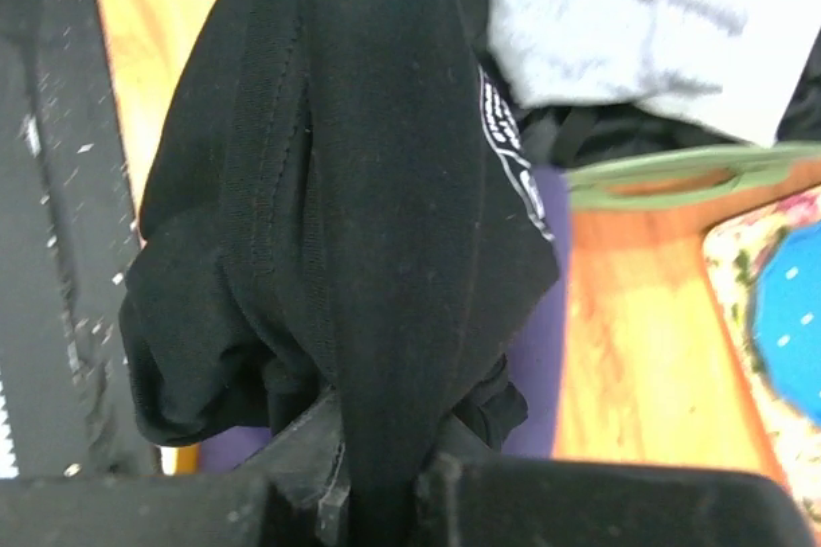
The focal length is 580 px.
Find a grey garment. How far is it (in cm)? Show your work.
Location: (599, 40)
Opposite edges: (489, 43), (730, 43)
Size in pixels = 730 - 489 = 241 px
Real size ≈ 17.8 cm
Depth = focal length * real size / size in pixels = 580 * 17.8 / 241 = 42.8 cm
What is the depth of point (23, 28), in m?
0.450
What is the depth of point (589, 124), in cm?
47.2
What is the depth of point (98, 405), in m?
0.436
